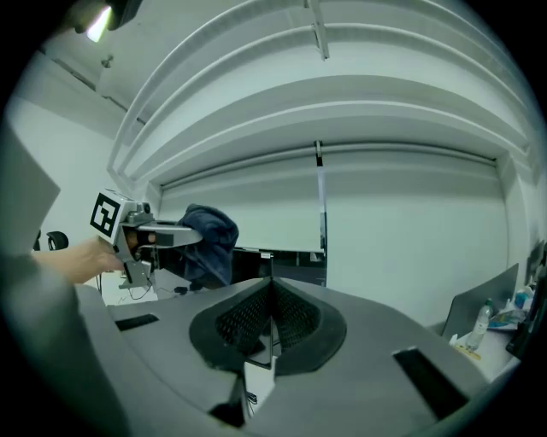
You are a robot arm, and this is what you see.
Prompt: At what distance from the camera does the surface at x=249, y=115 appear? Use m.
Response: approx. 0.712 m

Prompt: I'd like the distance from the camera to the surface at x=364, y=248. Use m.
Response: approx. 0.557 m

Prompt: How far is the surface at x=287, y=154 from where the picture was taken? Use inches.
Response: approx. 29.9 in

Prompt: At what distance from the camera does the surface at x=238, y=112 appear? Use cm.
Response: approx. 69.0 cm

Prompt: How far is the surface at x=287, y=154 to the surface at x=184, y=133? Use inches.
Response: approx. 34.0 in

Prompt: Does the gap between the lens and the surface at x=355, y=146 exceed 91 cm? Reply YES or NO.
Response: NO

